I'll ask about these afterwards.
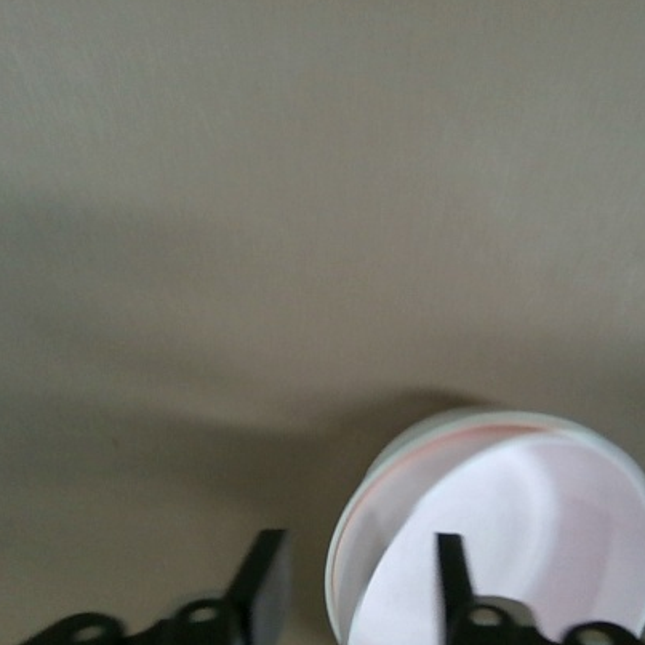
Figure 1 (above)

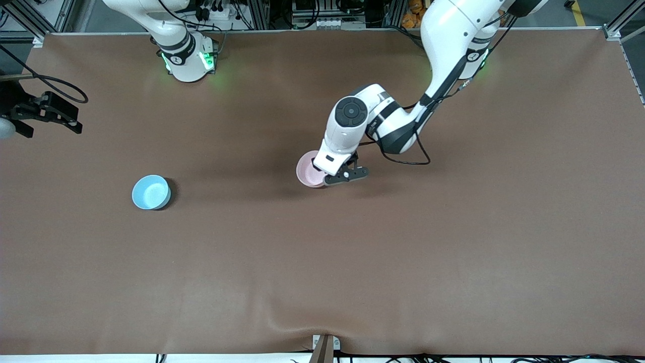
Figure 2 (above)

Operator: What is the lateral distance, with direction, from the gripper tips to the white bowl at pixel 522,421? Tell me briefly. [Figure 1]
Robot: 0.050m to the right, approximately.
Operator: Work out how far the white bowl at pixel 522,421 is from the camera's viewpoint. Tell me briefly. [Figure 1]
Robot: Roughly 0.200m.
